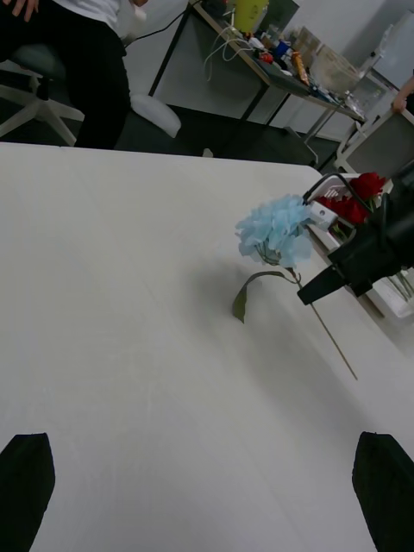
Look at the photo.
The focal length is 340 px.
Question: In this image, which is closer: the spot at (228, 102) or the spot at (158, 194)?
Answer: The spot at (158, 194).

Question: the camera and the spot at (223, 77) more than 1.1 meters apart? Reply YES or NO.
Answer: YES.

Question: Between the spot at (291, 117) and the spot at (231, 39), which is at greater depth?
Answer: The spot at (291, 117).

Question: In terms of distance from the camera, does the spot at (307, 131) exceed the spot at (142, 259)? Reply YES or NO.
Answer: YES.

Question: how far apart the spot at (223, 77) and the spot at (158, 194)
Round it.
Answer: 2.5 meters.

